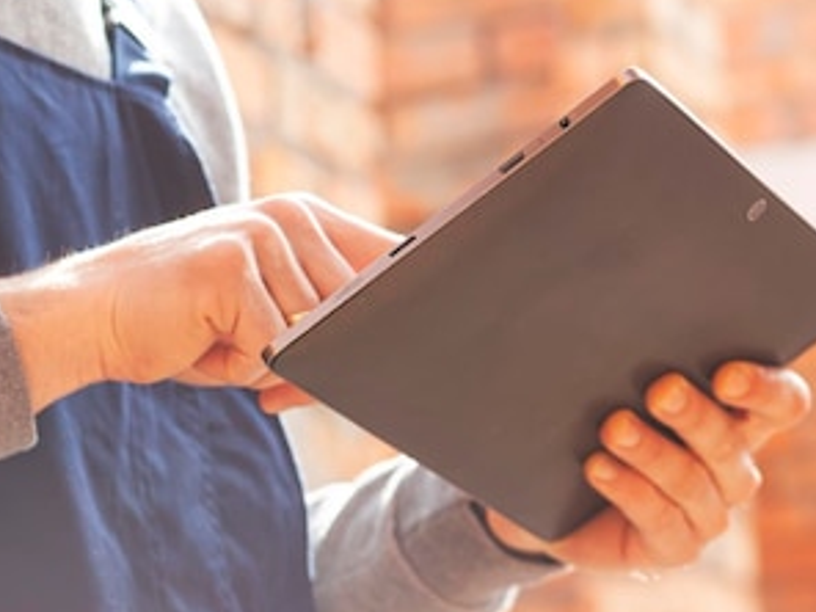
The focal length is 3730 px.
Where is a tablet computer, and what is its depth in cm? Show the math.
Location: (569, 301)
Edge pixels: (332, 406), (789, 208)
Span in the image = √((789 - 332)² + (406 - 208)²) = 498 px
Actual span ≈ 24.3 cm
Depth = focal length × actual span / span in the image = 3730 × 24.3 / 498 = 182.0 cm
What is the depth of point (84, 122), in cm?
189.3
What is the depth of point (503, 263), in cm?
177.2
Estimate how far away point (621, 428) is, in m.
1.92
